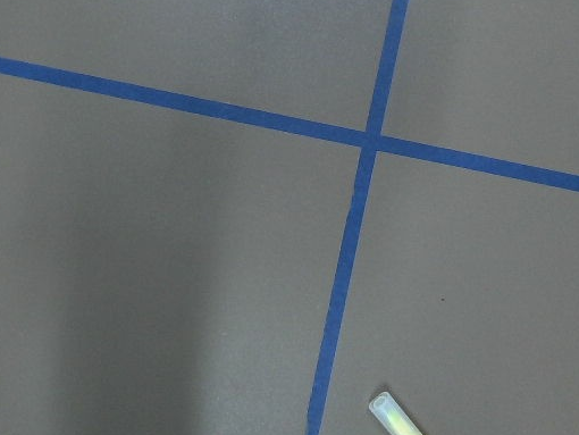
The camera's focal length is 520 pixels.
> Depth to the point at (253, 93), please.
33 centimeters
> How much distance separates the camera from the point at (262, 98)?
33 centimeters
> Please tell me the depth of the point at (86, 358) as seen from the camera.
33 centimeters
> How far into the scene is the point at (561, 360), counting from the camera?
35 centimeters
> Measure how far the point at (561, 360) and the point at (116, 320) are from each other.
29 centimeters
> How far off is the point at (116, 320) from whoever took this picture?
33 centimeters
